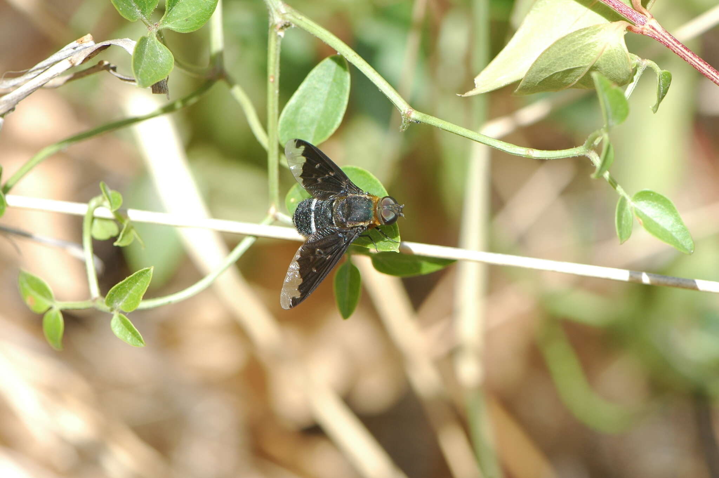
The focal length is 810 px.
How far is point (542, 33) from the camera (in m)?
0.08
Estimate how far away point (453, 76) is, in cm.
15.1
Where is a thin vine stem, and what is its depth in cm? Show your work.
Location: (407, 107)
Opposite edges: (279, 14), (581, 154)
Apparent span = sqrt((581 - 279)^2 + (154 - 14)^2) = 333 px
Actual span: about 3.4 cm
Distance = focal length * actual span / apparent span = 810 * 3.4 / 333 = 8.3 cm
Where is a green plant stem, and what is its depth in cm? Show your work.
Location: (274, 112)
Opposite edges: (272, 14), (272, 210)
Apparent span = 210 - 14 = 196 px
Actual span: about 2.2 cm
Distance = focal length * actual span / apparent span = 810 * 2.2 / 196 = 9.1 cm
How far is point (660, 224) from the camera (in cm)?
7.9
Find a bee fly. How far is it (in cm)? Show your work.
Location: (327, 218)
Opposite edges: (291, 307), (337, 167)
Apparent span = sqrt((337 - 291)^2 + (307 - 167)^2) = 147 px
Actual span: about 2.0 cm
Distance = focal length * actual span / apparent span = 810 * 2.0 / 147 = 11.0 cm
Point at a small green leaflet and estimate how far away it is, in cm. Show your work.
Location: (365, 186)
Opposite edges: (293, 185), (398, 231)
Apparent span = sqrt((398 - 293)^2 + (231 - 185)^2) = 115 px
Actual span: about 1.3 cm
Distance = focal length * actual span / apparent span = 810 * 1.3 / 115 = 9.2 cm
